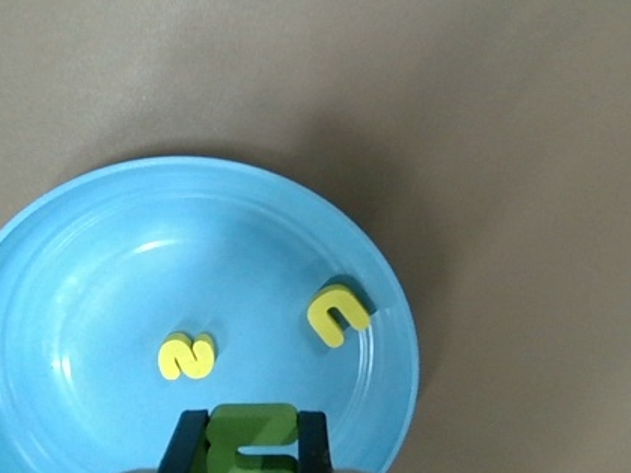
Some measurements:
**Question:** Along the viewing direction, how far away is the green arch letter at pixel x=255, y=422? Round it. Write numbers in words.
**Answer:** Fifteen centimetres

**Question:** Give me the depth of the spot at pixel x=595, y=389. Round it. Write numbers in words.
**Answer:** Twenty-nine centimetres

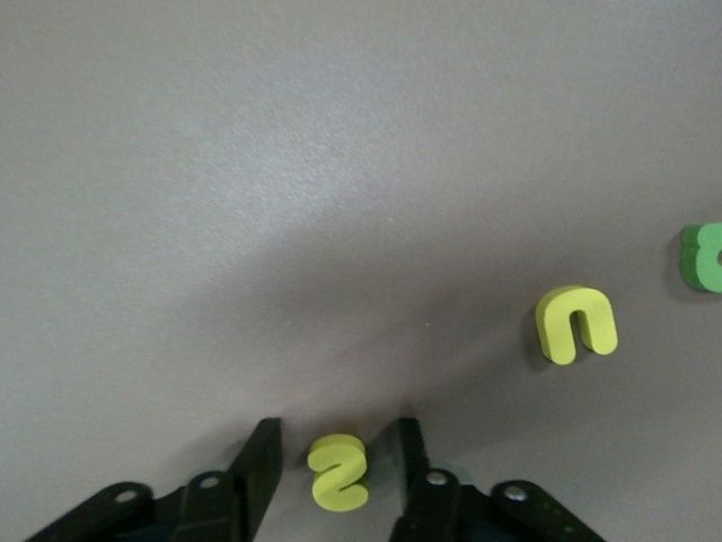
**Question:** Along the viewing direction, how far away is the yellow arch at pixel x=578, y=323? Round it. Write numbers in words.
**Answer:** Fifteen centimetres

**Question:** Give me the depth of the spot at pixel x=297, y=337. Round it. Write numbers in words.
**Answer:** Fifteen centimetres

